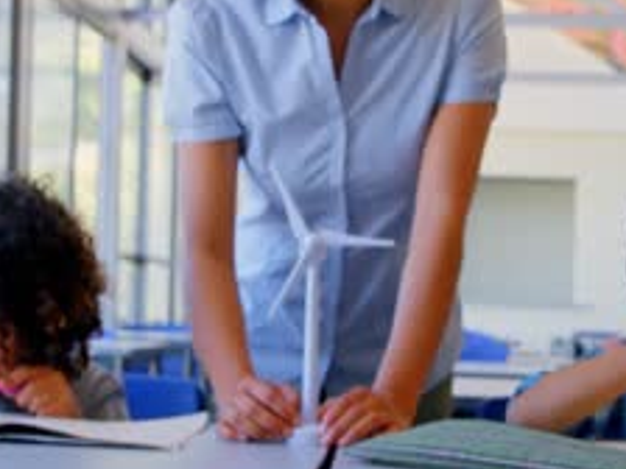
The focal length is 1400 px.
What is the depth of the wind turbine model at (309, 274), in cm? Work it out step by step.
Edges: (389, 238), (306, 424)
Actual size ≈ 23.4 cm
Apparent size = √((389 - 306)² + (424 - 238)²) = 204 px
Depth = focal length · actual size / apparent size = 1400 · 23.4 / 204 = 160.6 cm
